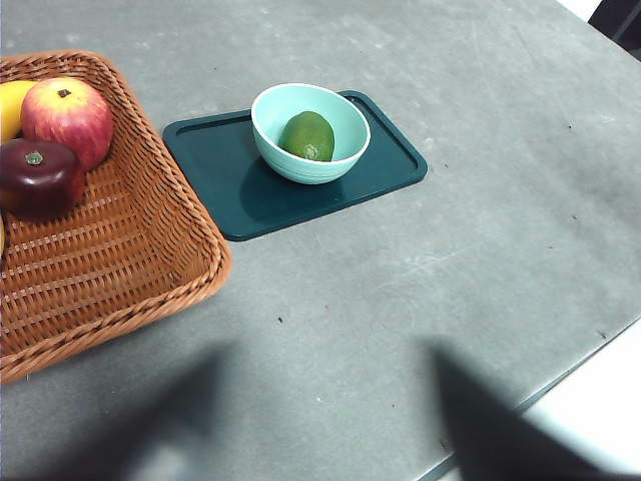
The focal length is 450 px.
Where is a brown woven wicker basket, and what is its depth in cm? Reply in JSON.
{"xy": [121, 262], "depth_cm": 36.6}
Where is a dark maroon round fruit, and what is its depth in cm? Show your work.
Position in the image: (38, 176)
Endpoints: (41, 141), (41, 217)
Size in the image = 217 - 141 = 76 px
Real size ≈ 5.7 cm
Depth = focal length * real size / size in the image = 450 * 5.7 / 76 = 33.8 cm
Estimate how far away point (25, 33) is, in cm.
52.0
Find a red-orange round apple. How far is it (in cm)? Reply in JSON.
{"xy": [68, 119], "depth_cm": 36.1}
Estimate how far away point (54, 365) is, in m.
0.317
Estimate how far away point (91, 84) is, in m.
0.429
